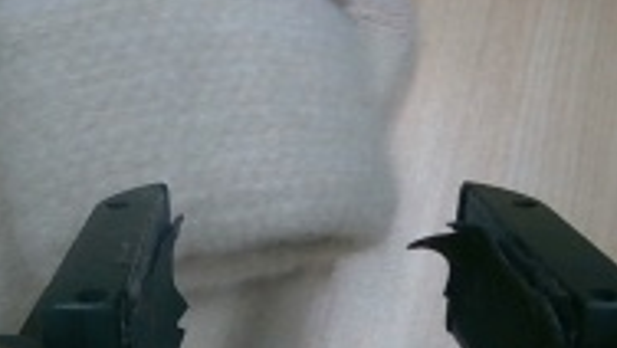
**Point <270, 218> — depth, in centimetres? Number only.**
12.2

**In terms of distance from the camera, does point <221, 287> exceed point <155, 54>?**
yes

**Depth of point <73, 60> from the viewer, in centimetres? Number only.**
12.1

